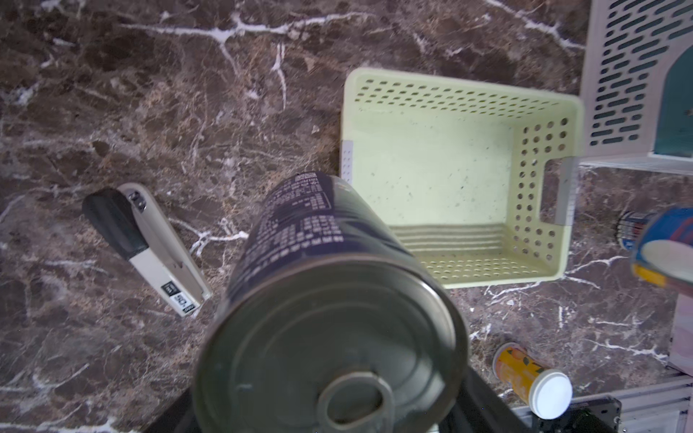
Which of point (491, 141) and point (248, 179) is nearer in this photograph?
point (248, 179)

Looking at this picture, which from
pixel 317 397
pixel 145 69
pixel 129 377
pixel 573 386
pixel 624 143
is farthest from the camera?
pixel 573 386

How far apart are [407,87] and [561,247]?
0.875ft

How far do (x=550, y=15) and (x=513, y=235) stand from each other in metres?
0.311

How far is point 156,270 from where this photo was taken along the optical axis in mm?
251

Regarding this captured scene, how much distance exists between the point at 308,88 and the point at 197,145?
14.8cm

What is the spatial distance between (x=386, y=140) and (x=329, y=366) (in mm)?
303

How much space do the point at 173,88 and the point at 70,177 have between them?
0.472 feet

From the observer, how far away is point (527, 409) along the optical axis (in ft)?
1.371

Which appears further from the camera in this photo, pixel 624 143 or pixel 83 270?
pixel 624 143

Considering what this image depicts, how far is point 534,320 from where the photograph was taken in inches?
16.22

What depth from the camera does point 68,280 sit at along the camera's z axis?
27.5cm

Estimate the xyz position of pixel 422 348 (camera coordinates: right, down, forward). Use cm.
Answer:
(2.3, 3.4, 6.7)

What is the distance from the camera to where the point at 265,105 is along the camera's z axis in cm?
29.6

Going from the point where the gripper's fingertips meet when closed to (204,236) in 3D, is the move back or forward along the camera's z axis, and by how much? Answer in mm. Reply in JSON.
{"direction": "forward", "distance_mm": 203}

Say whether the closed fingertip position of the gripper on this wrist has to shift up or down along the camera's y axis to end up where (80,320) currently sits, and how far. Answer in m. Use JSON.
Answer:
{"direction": "down", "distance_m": 0.063}

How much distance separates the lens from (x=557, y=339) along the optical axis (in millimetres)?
427

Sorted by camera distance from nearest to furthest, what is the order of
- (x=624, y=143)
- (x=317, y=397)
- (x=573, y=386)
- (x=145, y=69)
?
(x=317, y=397) → (x=145, y=69) → (x=624, y=143) → (x=573, y=386)

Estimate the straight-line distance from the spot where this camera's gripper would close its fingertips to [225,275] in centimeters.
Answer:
25.6

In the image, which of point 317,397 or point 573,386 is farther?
point 573,386

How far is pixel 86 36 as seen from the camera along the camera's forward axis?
0.256 meters

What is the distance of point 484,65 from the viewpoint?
34.7 cm

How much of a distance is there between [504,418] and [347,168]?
0.201 metres

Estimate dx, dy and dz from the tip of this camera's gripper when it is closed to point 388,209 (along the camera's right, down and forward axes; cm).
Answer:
(6.9, -5.9, 24.2)

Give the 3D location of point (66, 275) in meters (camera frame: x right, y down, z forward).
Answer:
(-0.308, 0.063, 0.274)

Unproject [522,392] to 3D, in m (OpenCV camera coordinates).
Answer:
(0.268, 0.240, 0.353)

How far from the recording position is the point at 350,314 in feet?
0.201
